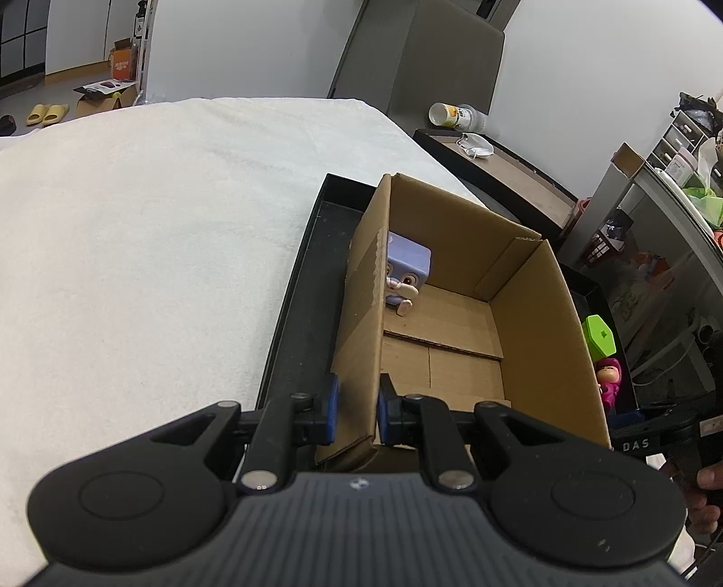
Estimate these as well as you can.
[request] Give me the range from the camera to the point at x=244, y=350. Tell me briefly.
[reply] It's about 23.0cm away.
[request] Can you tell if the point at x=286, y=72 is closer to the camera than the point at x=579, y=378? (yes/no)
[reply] no
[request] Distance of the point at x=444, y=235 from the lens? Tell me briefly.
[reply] 28.1cm from the camera.
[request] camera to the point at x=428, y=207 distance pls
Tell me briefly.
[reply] I'd estimate 26.2cm.
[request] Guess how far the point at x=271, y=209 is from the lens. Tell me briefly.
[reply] Approximately 33.9cm.
